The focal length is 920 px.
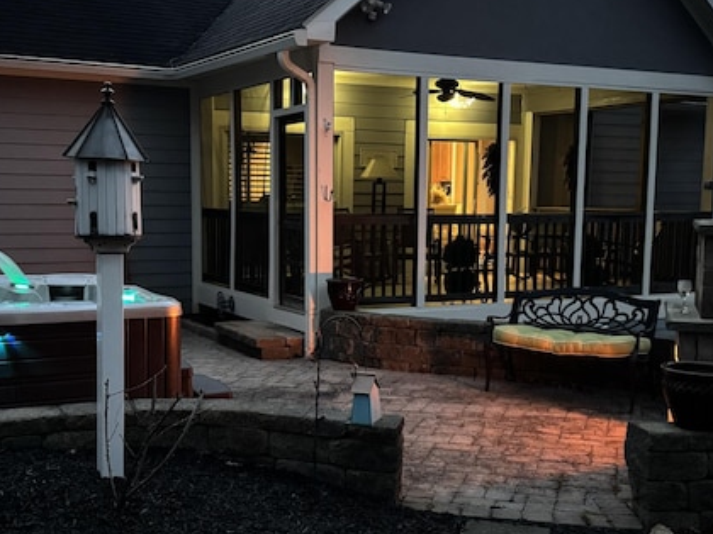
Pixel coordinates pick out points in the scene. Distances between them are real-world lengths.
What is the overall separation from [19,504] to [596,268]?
301 inches

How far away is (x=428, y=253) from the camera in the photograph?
9.18m

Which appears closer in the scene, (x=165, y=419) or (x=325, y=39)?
(x=165, y=419)

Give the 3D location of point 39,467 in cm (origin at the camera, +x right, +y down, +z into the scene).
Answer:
(-152, 96, 433)

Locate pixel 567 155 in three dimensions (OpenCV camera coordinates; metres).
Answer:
(2.80, -1.48, 12.22)

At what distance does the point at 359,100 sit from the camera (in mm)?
12137

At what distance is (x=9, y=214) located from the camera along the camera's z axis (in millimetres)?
9529

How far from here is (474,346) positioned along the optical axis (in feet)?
26.0

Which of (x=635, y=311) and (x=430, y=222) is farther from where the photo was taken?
(x=430, y=222)

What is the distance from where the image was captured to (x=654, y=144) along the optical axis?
10.2 metres

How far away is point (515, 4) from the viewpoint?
364 inches

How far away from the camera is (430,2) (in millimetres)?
8790

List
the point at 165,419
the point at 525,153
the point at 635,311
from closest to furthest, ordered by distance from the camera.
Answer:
the point at 165,419 < the point at 635,311 < the point at 525,153

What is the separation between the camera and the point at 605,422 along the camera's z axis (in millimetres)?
6448

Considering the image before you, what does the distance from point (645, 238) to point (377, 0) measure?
13.7ft

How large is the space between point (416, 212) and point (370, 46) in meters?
1.63

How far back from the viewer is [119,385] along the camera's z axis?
4.15 meters

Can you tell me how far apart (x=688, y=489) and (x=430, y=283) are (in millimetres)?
4927

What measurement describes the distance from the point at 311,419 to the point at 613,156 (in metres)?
8.77

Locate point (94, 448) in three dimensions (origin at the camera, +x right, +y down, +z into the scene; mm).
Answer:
(-1364, 944, 4704)

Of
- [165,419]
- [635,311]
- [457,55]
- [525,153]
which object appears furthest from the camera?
[525,153]

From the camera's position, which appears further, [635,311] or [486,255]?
[486,255]

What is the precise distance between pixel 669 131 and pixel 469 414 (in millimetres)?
7534
